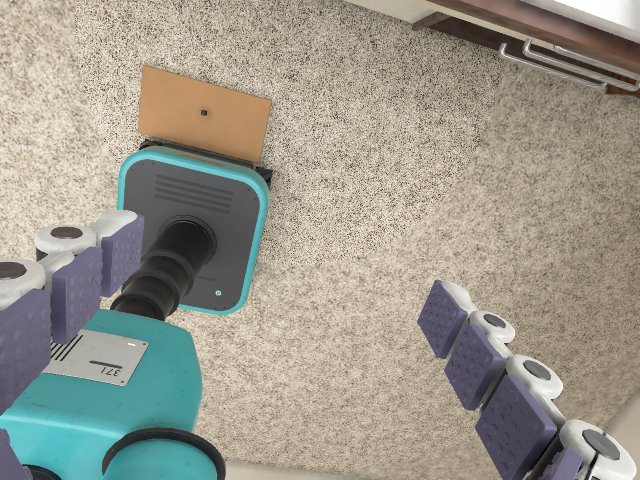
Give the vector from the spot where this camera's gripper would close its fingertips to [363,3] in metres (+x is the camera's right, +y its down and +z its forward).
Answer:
(0.139, -0.708, 0.931)

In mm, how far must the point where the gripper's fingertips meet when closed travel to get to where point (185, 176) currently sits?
1108

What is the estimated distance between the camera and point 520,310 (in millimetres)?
1732

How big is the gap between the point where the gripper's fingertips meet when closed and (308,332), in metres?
1.619

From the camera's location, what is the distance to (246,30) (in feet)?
3.985

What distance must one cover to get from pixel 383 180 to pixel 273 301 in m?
0.709

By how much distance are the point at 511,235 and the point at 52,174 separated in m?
1.838

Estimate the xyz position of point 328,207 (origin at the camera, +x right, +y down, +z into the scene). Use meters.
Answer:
(0.034, -0.131, 1.475)

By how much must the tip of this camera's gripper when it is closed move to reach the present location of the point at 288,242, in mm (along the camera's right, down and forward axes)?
(-120, -3, 1377)

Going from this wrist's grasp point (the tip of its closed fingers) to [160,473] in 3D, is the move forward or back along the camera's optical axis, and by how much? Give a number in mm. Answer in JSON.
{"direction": "forward", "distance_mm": 307}

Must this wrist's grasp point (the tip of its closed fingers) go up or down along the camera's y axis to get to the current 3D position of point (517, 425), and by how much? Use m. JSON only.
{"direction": "down", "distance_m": 0.035}

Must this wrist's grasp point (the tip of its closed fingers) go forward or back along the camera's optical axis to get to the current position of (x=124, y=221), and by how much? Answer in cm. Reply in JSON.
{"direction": "back", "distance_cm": 2.4}

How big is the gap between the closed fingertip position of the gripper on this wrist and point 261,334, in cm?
163.0

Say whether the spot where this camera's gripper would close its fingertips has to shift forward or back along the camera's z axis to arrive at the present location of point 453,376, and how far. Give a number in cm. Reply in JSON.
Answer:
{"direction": "back", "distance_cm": 2.2}

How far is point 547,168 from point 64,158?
1844 millimetres

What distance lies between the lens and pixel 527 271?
1.649 metres

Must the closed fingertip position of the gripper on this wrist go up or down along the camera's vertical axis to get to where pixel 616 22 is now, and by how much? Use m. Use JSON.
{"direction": "up", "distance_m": 0.266}

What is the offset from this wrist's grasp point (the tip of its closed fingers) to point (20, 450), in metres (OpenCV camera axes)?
(-0.392, 0.270, 0.346)

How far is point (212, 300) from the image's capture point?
4.390ft

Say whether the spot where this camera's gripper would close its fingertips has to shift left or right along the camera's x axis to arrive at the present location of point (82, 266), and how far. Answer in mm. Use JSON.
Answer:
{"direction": "left", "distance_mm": 52}
